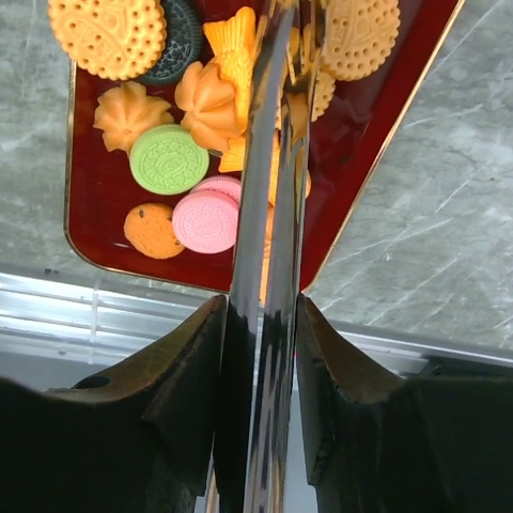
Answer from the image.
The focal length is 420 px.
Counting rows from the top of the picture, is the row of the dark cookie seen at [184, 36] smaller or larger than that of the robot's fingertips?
Smaller

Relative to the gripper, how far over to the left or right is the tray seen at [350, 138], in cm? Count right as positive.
4.9

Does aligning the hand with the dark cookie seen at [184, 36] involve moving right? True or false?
False

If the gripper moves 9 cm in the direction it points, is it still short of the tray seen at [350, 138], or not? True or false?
True

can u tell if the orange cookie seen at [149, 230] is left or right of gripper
left

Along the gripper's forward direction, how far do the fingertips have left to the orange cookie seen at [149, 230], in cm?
10.5

